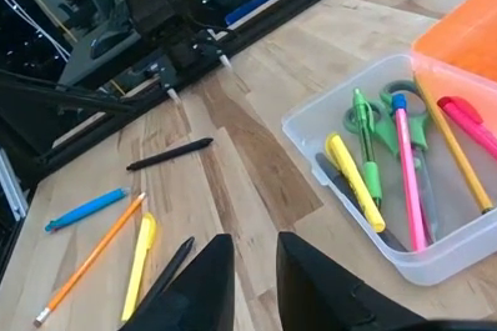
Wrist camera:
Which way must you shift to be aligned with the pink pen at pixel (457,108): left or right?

Right

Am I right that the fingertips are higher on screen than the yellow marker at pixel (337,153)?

No

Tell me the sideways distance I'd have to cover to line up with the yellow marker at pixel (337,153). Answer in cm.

9.5 cm to the right

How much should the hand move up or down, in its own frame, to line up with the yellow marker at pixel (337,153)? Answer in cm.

4.4 cm down

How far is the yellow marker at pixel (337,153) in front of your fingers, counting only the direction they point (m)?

About 0.235 m

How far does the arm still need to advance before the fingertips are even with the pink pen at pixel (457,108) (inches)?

About 8.3 in

